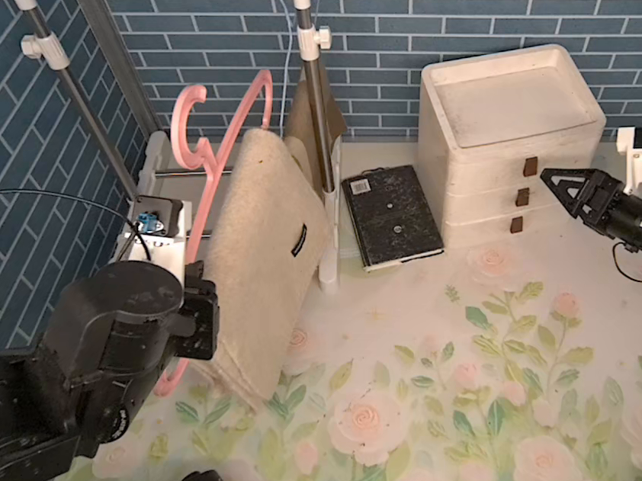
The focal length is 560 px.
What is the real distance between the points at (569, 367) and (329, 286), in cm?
42.1
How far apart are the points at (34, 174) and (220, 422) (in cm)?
47.0
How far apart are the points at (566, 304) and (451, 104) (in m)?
0.403
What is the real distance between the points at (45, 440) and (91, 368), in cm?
4.7
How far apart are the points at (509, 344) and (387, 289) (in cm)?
23.0
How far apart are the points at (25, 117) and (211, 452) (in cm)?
56.6
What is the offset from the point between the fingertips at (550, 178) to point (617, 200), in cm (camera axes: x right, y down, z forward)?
6.4, 2.8, -7.7
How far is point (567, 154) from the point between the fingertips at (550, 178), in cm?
19.0
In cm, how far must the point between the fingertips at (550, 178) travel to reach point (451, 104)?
25.7
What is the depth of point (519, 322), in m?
0.960
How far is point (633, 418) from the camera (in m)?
0.858
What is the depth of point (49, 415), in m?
0.368
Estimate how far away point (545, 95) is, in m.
0.986
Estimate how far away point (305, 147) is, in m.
0.879
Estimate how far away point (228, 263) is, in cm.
62.6
